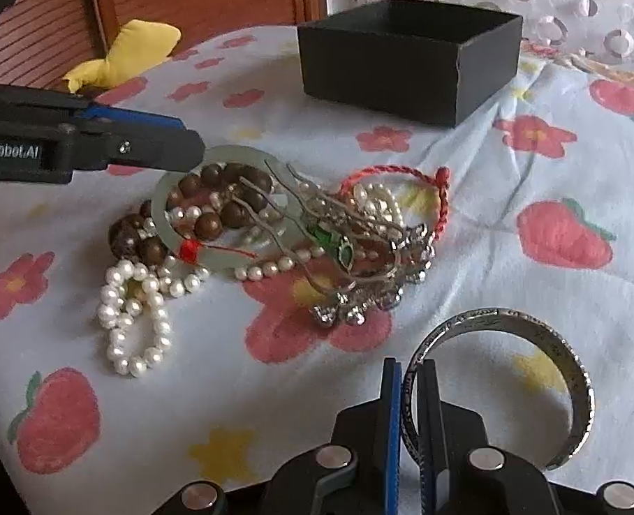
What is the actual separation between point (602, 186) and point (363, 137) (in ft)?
0.481

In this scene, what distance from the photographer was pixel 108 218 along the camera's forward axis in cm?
23.9

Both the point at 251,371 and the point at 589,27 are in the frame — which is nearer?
the point at 251,371

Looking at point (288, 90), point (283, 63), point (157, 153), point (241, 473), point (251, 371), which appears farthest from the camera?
point (283, 63)

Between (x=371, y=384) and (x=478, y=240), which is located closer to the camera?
(x=371, y=384)

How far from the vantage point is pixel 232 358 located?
0.157 metres

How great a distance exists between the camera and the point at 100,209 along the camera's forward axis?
24.9cm

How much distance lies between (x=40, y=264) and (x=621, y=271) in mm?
309

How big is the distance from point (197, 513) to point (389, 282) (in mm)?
116

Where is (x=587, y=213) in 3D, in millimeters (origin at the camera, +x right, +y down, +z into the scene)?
(134, -23, 184)

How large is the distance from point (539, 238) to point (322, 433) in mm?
128

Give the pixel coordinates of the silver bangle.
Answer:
[503, 383]

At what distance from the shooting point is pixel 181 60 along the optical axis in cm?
46.7

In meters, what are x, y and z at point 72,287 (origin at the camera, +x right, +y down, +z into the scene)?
(-0.130, 0.015, 0.200)

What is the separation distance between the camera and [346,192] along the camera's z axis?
7.97 inches

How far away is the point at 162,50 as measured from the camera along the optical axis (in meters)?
0.702

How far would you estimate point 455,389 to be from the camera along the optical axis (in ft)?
0.438

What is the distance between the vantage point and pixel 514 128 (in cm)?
25.2
